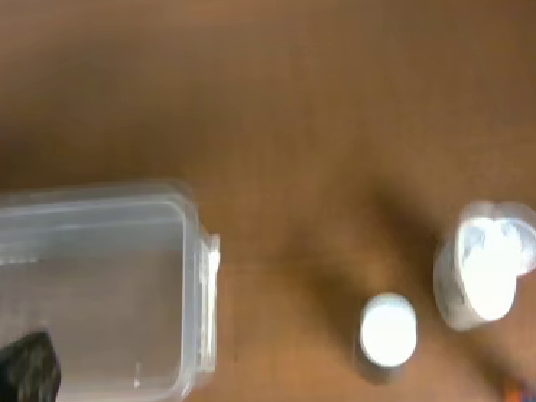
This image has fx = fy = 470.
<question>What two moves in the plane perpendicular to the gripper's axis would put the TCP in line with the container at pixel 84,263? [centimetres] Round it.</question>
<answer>The sideways and vertical offset from the gripper's axis to the container at pixel 84,263 is 17 centimetres left and 16 centimetres down.</answer>
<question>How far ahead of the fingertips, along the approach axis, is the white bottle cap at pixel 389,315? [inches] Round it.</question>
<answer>5 inches from the fingertips.</answer>
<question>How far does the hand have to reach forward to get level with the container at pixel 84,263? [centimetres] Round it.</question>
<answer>27 centimetres more.</answer>
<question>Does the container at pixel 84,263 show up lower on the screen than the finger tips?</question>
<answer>No.</answer>
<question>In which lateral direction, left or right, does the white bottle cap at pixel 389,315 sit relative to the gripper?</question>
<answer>Confirmed: right.</answer>
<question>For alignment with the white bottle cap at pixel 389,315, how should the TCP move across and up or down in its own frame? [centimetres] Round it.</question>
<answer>Move the gripper 6 centimetres right and 10 centimetres down.</answer>
